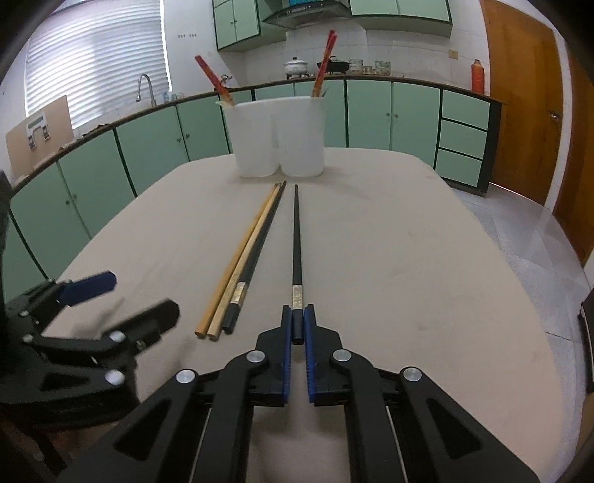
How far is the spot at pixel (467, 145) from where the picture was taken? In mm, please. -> 1163
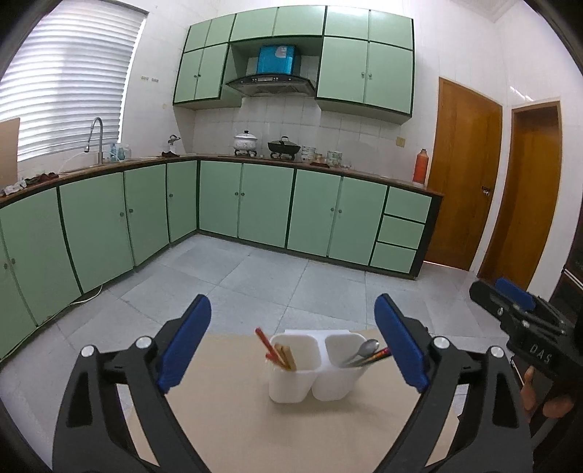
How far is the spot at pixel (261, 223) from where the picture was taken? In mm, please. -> 1956
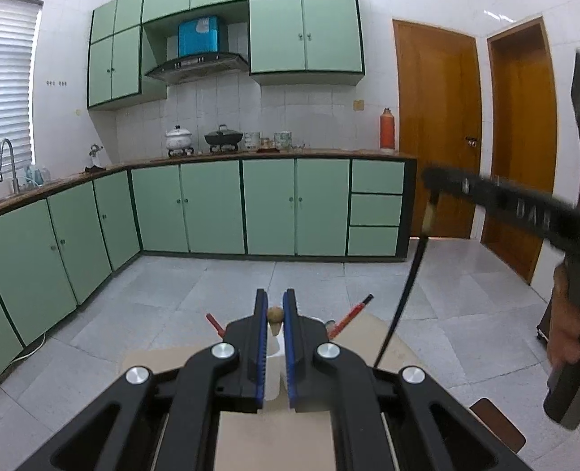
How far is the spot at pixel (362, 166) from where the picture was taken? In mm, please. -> 1748
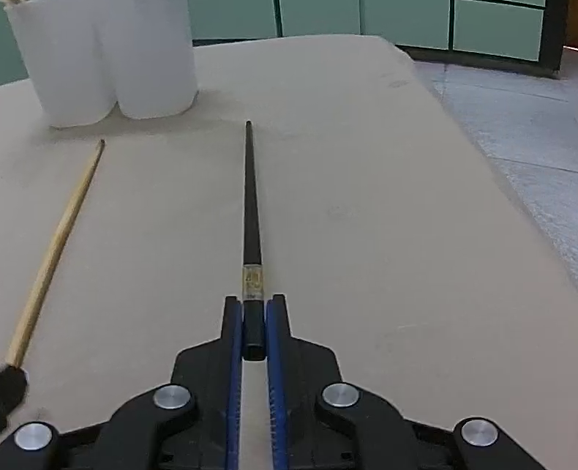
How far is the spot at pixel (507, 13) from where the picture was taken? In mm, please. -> 1433
